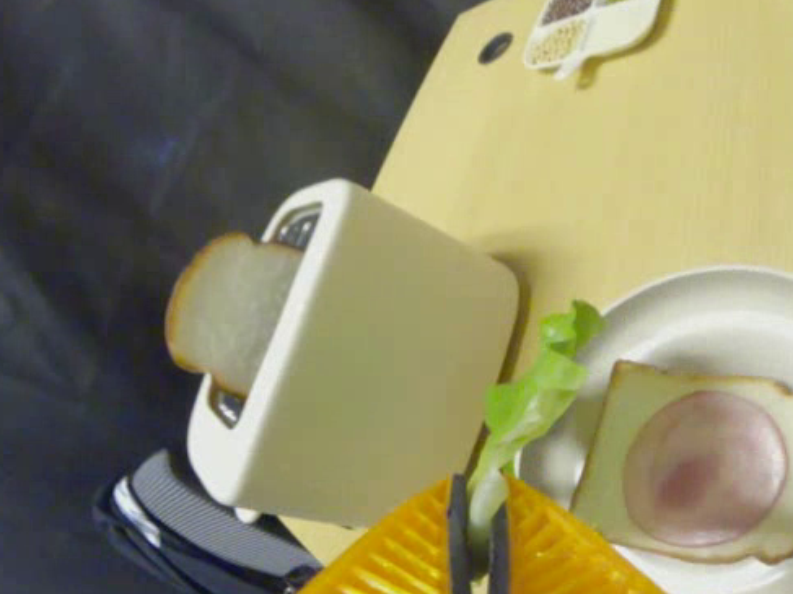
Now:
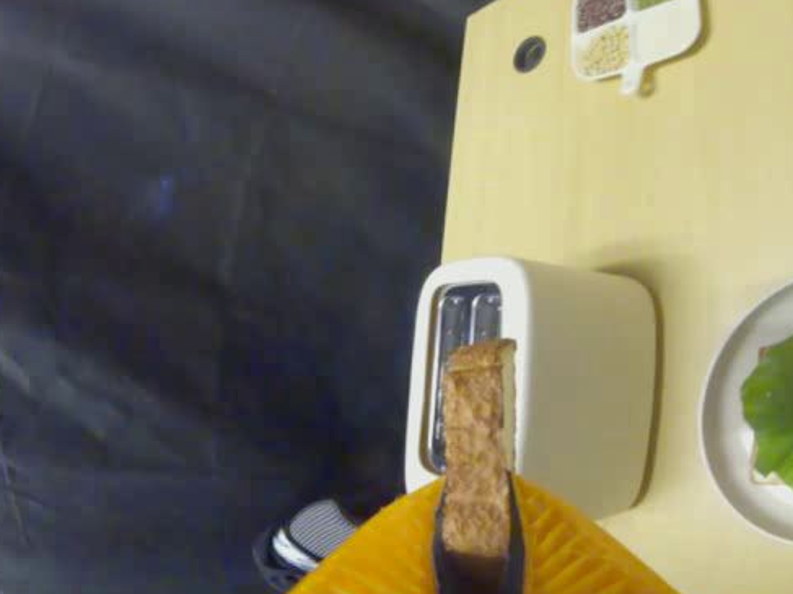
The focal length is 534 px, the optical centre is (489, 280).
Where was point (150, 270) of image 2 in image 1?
[84, 184]
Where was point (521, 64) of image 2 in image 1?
[485, 57]
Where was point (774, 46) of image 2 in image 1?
[727, 45]
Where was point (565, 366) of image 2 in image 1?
[360, 309]
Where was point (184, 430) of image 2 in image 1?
[65, 350]
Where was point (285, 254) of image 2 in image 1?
[214, 203]
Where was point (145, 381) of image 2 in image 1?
[44, 291]
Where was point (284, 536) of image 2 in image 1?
[125, 483]
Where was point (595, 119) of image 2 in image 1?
[529, 108]
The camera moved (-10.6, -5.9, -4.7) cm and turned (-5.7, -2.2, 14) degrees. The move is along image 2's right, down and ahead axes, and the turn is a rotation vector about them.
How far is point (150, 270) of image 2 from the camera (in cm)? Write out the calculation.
Match in image 1: (84, 184)
Lens distortion: too large to triangulate
Depth by eye ~ 66.3 cm
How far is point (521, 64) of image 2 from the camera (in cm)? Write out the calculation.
Match in image 1: (485, 57)
Lens distortion: too large to triangulate
Depth by eye ~ 64.6 cm
